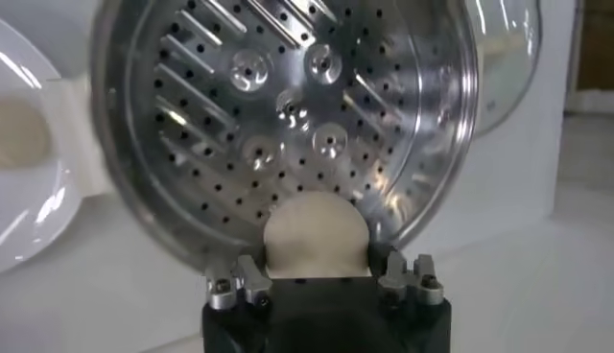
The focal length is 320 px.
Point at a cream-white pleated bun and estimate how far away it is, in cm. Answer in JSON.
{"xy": [317, 230], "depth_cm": 22.7}
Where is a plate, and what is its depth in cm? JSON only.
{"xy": [39, 193], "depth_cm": 38.2}
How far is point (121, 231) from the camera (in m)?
0.427
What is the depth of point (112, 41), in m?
0.197
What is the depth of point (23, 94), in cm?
34.9
